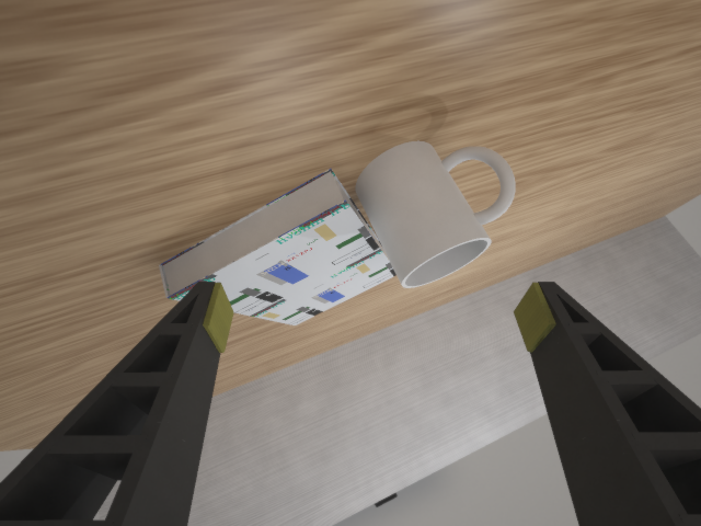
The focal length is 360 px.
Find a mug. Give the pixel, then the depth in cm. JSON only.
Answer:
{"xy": [428, 209], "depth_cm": 24.7}

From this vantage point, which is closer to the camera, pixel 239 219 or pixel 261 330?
pixel 239 219

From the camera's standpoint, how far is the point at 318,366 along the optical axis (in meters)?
0.922

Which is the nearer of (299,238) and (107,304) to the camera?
(299,238)

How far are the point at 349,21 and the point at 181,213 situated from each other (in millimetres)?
155

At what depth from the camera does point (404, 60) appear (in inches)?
7.90

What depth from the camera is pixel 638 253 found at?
115.0cm

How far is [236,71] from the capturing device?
0.549 ft

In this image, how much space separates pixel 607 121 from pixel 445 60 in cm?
26.8

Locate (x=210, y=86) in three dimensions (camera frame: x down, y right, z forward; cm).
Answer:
(-8.3, -6.6, 16.9)

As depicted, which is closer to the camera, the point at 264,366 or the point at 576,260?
the point at 264,366

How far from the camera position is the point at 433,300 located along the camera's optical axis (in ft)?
2.956

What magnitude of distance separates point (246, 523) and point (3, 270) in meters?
0.786

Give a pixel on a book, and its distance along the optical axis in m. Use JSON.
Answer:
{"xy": [287, 255], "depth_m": 0.288}

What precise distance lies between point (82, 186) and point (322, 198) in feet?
0.458

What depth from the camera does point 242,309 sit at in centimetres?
35.4

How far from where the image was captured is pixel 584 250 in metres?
1.137

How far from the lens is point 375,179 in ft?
0.885

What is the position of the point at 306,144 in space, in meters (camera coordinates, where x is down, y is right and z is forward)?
(-0.076, -0.028, 0.228)
